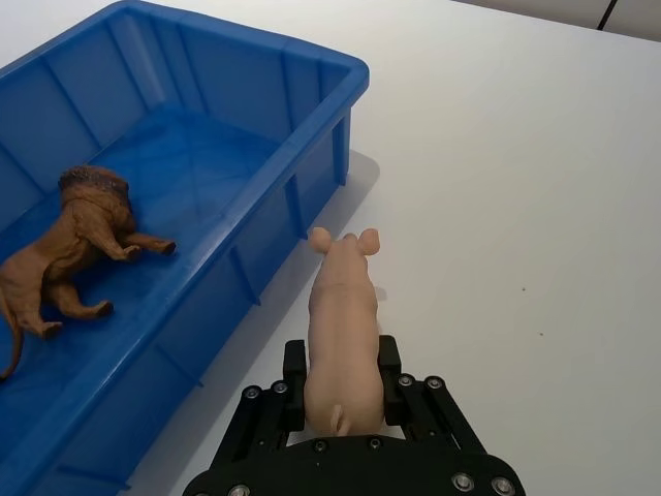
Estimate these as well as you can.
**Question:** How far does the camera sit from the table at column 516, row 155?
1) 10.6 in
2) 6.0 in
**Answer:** 1) 10.6 in

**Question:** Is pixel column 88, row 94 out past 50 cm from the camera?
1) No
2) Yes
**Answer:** 1) No

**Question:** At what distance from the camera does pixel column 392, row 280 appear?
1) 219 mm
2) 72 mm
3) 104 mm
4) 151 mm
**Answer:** 1) 219 mm

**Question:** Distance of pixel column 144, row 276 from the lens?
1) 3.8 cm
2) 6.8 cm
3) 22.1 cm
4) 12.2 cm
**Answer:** 3) 22.1 cm

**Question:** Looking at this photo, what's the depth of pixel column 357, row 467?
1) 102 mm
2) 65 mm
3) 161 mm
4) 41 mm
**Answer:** 1) 102 mm

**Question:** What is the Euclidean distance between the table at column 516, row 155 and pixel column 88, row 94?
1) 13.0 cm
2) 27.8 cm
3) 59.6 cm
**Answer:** 2) 27.8 cm

